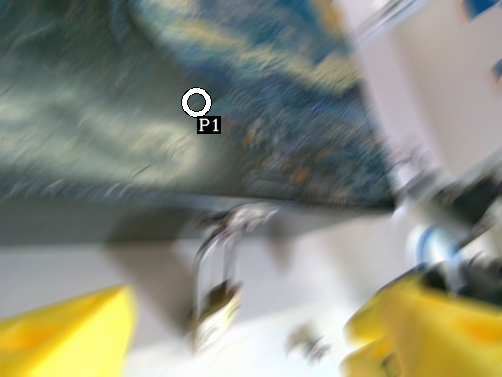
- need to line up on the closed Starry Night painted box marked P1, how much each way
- left: 0.9 inches, up: 2.0 inches
